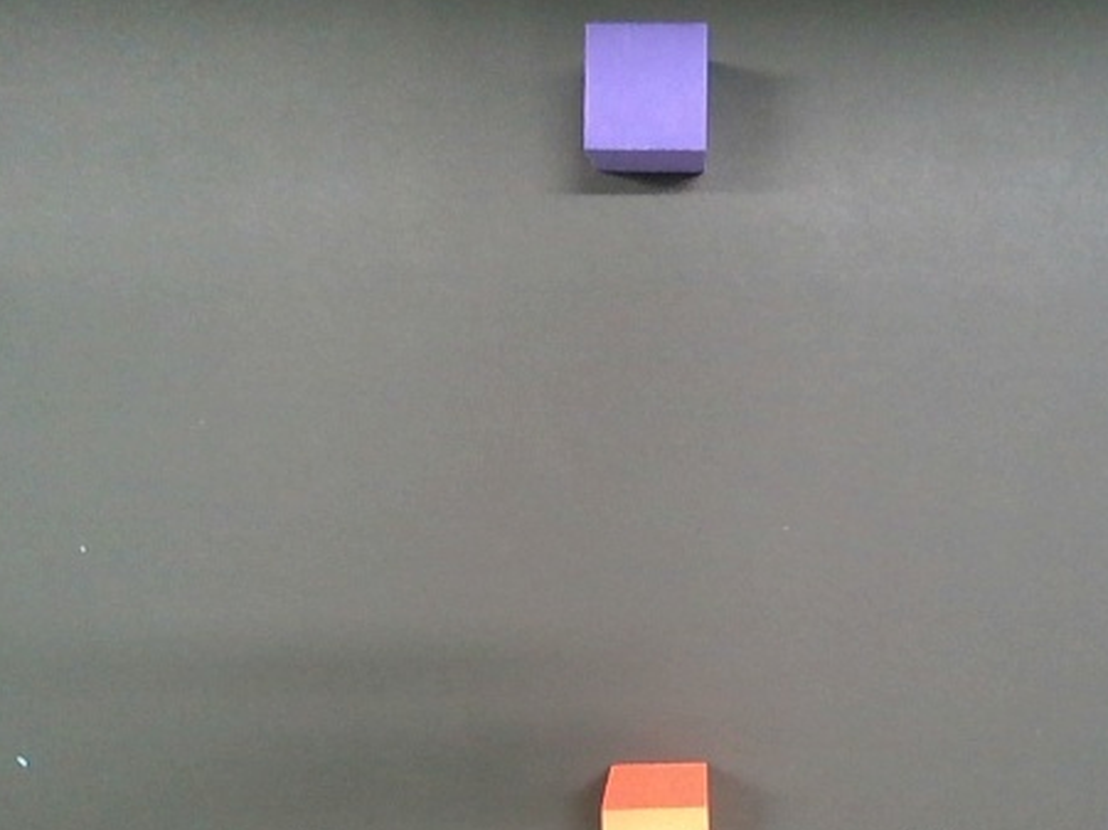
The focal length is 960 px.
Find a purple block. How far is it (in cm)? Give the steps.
Position in the image: (643, 67)
Endpoints: (584, 97), (705, 97)
Size in the image = 705 − 584 = 121 px
Real size ≈ 6.1 cm
Depth = focal length × real size ÷ size in the image = 960 × 6.1 ÷ 121 = 48.4 cm
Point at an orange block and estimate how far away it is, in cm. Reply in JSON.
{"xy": [653, 801], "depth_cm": 55.7}
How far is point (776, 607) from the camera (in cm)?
57.8
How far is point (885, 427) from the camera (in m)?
0.56
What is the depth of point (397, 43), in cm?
52.7
